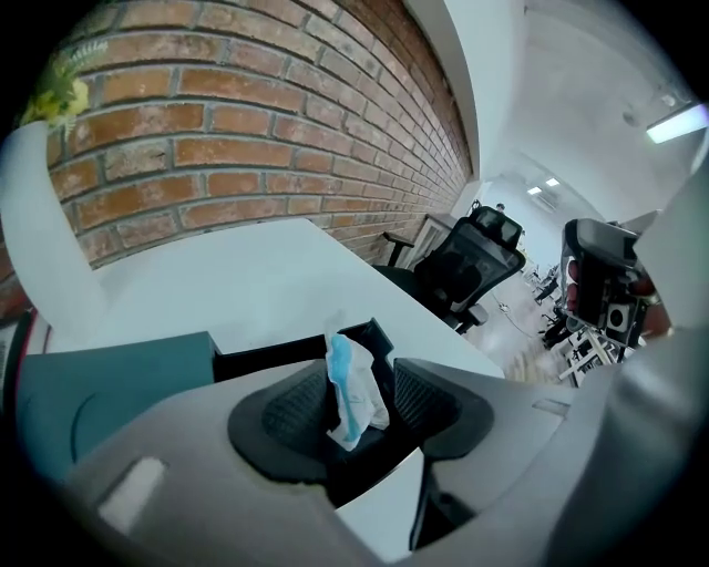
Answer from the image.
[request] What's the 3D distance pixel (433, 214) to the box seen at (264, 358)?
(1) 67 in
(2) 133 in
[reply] 1
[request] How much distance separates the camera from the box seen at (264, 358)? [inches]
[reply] 5 in
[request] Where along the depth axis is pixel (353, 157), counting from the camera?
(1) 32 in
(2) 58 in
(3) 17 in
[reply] 3
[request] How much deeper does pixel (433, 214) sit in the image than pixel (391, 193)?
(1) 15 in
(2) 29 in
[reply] 2
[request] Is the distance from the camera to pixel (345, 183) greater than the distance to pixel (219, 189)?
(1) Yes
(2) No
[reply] 1
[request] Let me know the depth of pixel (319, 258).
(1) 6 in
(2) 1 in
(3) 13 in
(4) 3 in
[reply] 3
